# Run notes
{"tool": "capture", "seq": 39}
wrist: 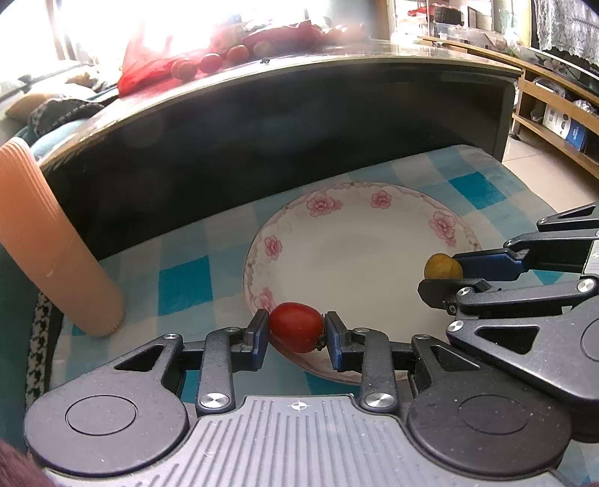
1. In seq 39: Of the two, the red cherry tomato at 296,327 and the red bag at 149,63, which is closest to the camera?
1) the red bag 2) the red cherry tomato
2
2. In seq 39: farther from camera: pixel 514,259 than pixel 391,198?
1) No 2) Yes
1
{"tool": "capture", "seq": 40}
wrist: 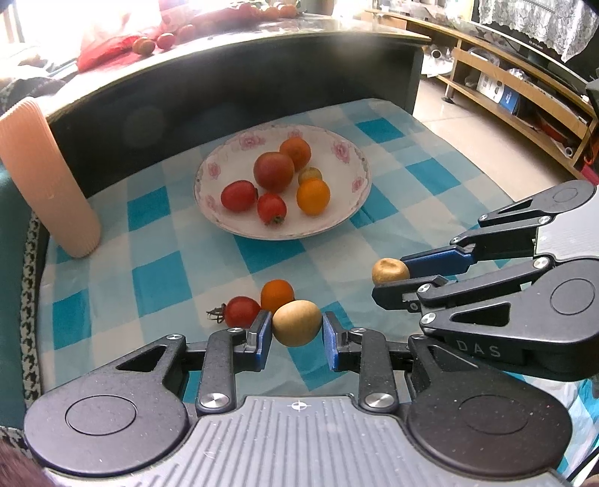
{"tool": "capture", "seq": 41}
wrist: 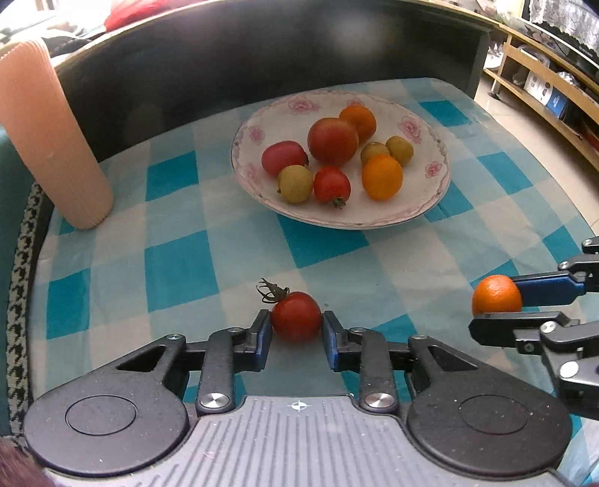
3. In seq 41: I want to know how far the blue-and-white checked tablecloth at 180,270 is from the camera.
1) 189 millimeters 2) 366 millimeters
1
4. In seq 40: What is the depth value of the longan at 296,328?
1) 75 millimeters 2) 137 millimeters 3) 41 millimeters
2
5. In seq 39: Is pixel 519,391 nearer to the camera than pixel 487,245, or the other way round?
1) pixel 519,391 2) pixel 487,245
1
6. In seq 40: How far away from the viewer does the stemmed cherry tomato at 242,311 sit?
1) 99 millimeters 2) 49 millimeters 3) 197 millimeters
3
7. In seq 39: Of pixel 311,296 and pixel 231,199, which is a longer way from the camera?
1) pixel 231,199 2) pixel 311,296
1
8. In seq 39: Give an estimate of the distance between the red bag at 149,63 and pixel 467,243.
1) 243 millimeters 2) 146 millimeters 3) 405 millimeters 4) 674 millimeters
4
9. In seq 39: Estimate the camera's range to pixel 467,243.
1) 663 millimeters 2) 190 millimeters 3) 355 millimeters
2
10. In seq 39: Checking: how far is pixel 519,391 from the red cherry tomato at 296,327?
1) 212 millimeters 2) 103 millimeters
2
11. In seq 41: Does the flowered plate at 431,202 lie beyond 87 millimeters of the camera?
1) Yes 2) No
1
